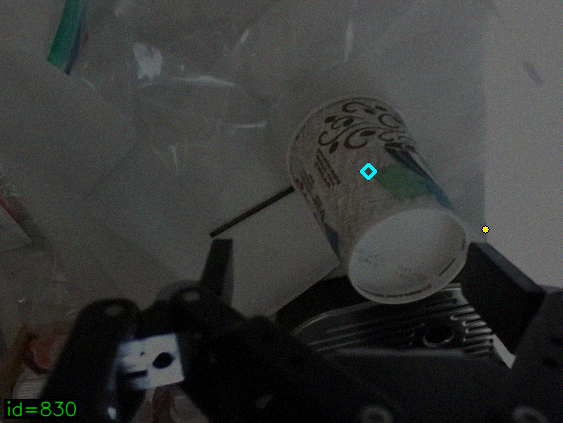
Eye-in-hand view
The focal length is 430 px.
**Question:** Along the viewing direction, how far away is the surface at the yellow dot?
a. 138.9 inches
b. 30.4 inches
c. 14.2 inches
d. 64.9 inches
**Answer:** c. 14.2 inches

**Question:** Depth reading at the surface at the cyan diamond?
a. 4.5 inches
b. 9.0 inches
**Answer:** b. 9.0 inches

